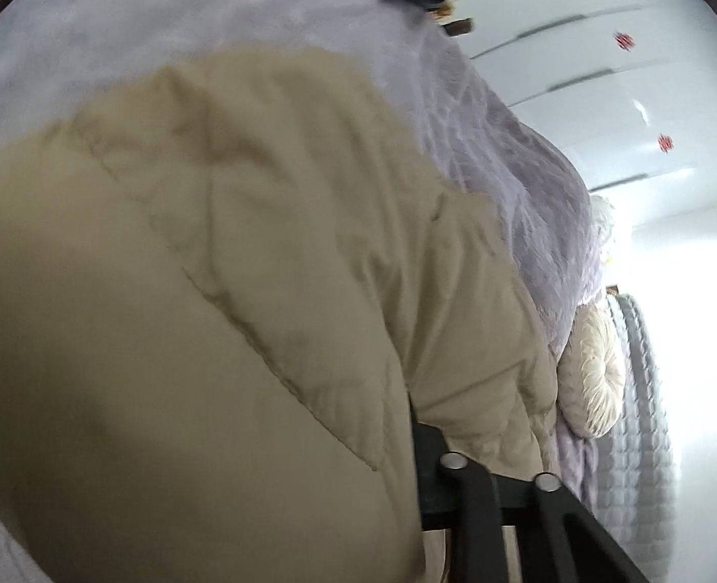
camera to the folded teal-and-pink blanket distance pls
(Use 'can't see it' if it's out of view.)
can't see it
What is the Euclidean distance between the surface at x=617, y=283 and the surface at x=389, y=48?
~1953 mm
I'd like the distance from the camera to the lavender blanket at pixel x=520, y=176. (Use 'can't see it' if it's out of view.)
~570 mm
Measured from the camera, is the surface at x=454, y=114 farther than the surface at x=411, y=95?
yes
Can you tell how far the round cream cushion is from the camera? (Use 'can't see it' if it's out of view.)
~585 mm
